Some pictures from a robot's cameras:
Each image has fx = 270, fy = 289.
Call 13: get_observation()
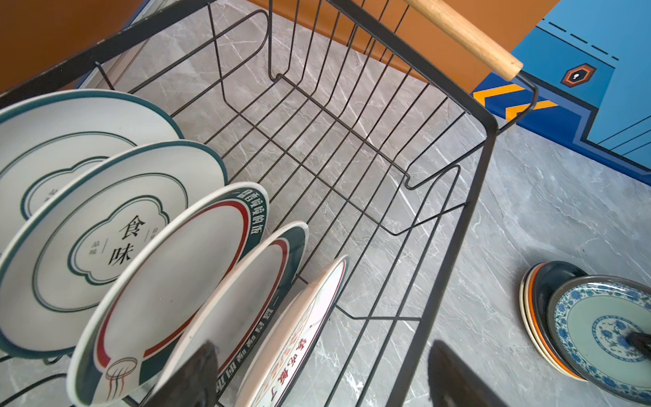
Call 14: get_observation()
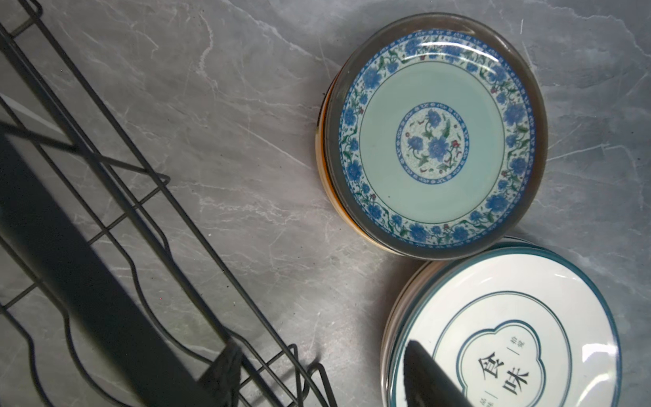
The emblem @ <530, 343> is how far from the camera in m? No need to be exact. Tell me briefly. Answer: Measured from the camera, the emblem @ <530, 343> is 0.21 m away.
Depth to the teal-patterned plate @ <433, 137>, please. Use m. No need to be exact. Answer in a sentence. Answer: As far as I can tell, the teal-patterned plate @ <433, 137> is 0.19 m from the camera.
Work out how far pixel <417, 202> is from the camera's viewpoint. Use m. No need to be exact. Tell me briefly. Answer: Pixel <417, 202> sits 0.19 m from the camera.
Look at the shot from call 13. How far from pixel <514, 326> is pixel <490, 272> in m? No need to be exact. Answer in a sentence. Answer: The direct distance between pixel <490, 272> and pixel <514, 326> works out to 0.07 m.
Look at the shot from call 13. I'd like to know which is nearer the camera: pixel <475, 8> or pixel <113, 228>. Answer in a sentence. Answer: Measured from the camera, the closer of pixel <475, 8> and pixel <113, 228> is pixel <113, 228>.
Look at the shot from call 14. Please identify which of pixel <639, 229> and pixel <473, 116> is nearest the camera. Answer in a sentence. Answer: Pixel <639, 229> and pixel <473, 116> differ in depth, and the closer of them is pixel <473, 116>.
